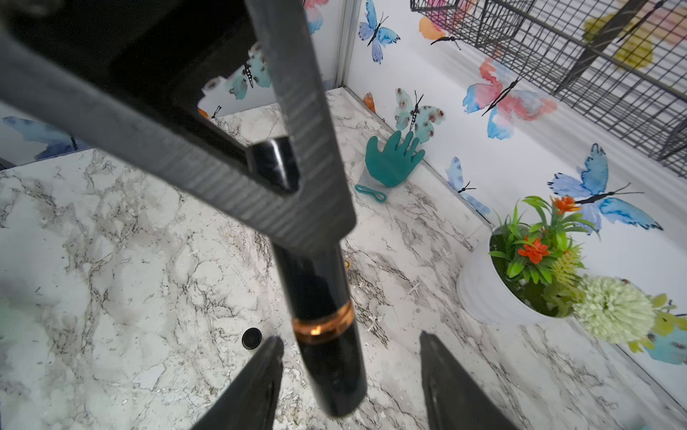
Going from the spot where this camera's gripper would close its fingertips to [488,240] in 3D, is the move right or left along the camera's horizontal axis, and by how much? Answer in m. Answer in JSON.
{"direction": "right", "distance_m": 0.193}

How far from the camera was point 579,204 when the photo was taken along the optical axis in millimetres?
404

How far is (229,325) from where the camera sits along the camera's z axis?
0.318 meters

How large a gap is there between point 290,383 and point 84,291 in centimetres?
28.7

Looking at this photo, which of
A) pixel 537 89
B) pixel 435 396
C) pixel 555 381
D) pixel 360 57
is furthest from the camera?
pixel 360 57

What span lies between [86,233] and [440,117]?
2.169ft

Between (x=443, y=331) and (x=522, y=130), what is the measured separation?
13.89 inches

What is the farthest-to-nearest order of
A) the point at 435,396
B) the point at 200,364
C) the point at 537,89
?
the point at 537,89
the point at 200,364
the point at 435,396

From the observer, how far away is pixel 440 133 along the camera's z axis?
0.553 m

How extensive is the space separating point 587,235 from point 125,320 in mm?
705

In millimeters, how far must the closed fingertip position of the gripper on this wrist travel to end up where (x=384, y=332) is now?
283

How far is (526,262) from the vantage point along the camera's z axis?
286 millimetres

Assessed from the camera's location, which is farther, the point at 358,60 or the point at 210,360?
the point at 358,60

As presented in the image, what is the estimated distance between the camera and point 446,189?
542mm

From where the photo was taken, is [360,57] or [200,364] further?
[360,57]

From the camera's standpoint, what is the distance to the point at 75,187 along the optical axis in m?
0.383

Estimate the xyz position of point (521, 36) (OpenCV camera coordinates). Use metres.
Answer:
(0.262, -0.244, 0.356)

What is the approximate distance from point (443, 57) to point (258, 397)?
58.6 cm

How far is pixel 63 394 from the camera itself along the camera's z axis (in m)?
0.256

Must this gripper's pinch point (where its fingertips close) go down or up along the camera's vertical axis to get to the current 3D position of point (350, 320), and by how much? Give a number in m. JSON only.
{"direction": "up", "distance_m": 0.021}

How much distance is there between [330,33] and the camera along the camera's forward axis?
0.621 m

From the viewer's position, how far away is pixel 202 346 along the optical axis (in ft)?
0.986

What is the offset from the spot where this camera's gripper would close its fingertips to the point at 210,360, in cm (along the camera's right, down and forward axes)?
(-16.5, 11.7, 19.9)

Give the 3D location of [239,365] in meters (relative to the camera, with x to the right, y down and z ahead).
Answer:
(-0.130, 0.175, 0.297)

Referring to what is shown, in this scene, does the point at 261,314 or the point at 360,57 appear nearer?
the point at 261,314

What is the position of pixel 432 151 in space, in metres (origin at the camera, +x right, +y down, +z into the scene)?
(0.214, -0.141, 0.586)

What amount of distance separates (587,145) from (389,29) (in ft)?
1.459
